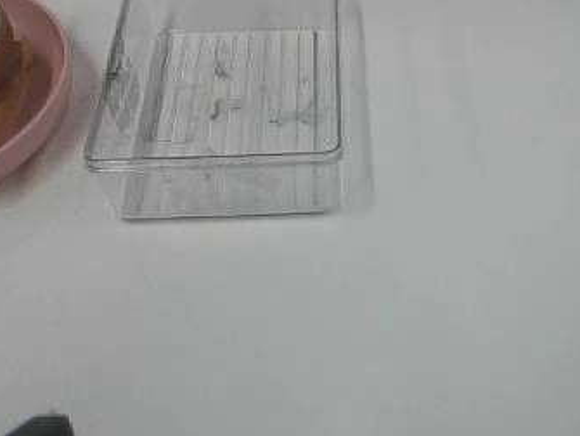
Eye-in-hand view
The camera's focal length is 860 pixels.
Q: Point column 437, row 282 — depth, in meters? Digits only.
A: 0.438
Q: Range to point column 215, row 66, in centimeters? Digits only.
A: 57.5
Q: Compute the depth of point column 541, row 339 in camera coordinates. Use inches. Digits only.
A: 16.1
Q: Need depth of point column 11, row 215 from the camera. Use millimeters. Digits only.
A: 494
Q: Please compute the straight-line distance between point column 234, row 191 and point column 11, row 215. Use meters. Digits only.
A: 0.127
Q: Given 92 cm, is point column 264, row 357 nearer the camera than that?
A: yes
